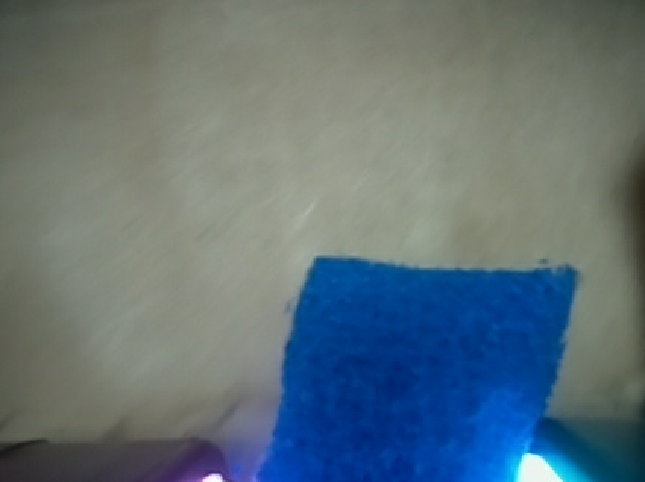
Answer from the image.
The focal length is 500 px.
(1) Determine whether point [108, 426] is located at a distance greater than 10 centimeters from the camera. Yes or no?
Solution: No
